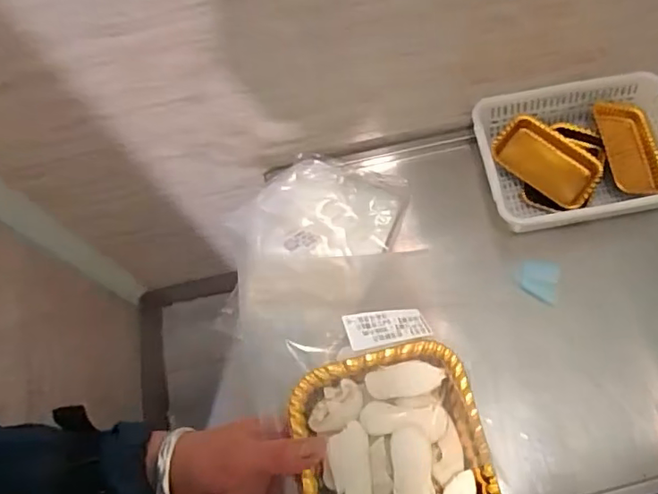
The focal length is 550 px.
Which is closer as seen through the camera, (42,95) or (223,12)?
(223,12)

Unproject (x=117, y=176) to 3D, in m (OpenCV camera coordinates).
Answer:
(-0.341, -0.113, 1.015)

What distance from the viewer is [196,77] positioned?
33.16 inches

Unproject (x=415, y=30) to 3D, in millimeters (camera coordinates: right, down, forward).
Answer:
(131, -316, 822)

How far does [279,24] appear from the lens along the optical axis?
782 mm

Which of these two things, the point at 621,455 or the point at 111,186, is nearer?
the point at 621,455

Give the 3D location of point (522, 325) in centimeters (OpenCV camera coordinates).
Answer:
(32.0, 12.9, 86.4)

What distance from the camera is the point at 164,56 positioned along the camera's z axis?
31.63 inches

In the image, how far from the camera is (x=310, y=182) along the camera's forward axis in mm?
1004

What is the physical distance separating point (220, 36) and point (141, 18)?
92 mm

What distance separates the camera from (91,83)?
0.83 metres

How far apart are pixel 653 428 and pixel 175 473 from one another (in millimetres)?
711

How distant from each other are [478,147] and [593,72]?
236 millimetres

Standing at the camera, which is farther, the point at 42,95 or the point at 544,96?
the point at 544,96

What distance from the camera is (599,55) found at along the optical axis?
2.905 feet

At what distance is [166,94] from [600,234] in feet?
2.35

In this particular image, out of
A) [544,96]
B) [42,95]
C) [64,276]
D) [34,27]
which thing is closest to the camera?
[34,27]

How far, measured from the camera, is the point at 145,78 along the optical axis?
0.83m

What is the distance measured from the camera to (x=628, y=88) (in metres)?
0.92

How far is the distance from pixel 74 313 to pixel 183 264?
222 mm

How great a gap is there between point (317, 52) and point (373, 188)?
0.839 ft

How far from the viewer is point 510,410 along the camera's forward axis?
2.719ft

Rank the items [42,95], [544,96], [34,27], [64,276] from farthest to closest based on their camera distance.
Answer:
[64,276]
[544,96]
[42,95]
[34,27]
